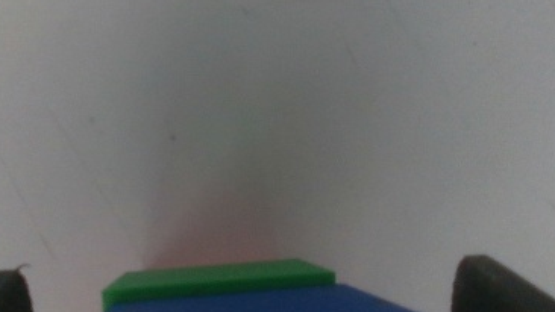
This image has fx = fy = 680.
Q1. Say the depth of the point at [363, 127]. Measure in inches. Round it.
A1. 10 in

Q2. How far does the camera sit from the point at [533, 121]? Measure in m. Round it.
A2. 0.26 m

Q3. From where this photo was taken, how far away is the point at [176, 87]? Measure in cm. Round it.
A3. 24 cm

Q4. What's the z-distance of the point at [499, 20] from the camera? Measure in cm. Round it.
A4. 26 cm

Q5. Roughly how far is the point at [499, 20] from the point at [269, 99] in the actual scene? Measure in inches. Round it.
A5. 4 in

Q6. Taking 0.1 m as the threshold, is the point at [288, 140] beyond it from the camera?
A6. yes

